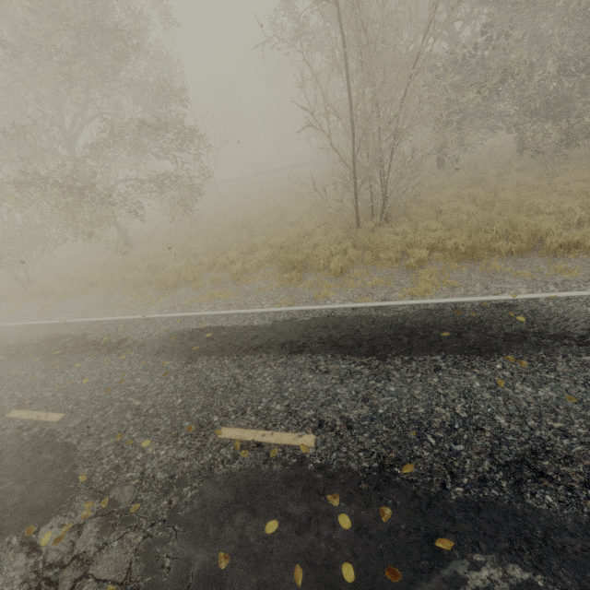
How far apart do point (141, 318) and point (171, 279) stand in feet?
7.51

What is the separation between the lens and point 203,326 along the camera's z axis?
7598 millimetres

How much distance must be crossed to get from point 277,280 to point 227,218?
1035 cm

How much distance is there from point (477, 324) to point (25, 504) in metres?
7.73

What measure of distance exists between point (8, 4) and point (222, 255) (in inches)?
406

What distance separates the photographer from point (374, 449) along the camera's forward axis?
3.79 m

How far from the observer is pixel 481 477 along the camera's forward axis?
3262 mm

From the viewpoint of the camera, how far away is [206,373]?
19.2 ft

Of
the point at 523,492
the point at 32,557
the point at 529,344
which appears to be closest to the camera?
the point at 523,492

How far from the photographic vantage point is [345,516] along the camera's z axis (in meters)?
3.22

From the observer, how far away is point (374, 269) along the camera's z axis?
873cm

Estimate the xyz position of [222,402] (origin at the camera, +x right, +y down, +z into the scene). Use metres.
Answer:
(-1.24, 1.85, 5.07)

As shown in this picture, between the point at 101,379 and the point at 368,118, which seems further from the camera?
the point at 368,118

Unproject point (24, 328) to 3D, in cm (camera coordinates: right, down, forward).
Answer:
(-932, 116, 1016)

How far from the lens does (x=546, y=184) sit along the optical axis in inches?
450

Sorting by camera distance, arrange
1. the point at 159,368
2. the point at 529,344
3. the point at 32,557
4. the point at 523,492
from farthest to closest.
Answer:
1. the point at 159,368
2. the point at 529,344
3. the point at 32,557
4. the point at 523,492

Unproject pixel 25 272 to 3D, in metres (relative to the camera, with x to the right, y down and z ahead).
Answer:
(-13.18, -1.10, 14.41)

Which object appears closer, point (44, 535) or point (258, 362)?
point (44, 535)

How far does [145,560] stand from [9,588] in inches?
64.1

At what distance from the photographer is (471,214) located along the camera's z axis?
34.5ft

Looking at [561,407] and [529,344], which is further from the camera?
[529,344]
